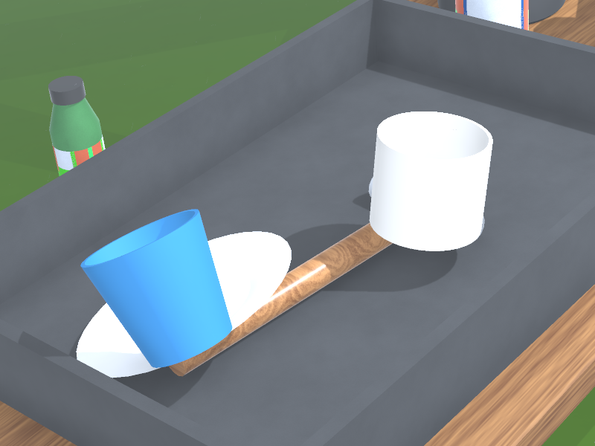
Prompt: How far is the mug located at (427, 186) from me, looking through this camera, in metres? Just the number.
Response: 1.063

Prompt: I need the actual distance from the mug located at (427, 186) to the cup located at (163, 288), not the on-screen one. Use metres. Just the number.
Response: 0.239

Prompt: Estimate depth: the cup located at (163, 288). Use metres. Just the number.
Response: 0.938

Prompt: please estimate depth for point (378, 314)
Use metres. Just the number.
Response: 1.090

